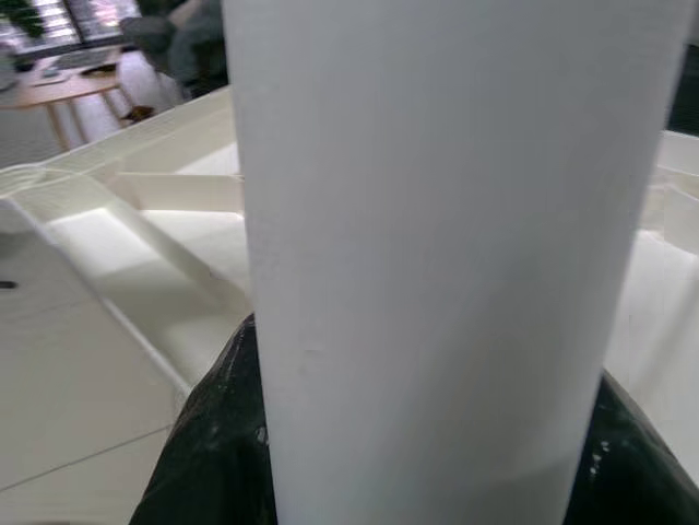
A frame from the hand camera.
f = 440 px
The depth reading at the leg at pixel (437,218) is 53 mm.
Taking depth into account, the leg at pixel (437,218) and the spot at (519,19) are 23 mm apart.
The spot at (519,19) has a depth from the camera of 47 mm.
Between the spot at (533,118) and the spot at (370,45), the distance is 20 mm.
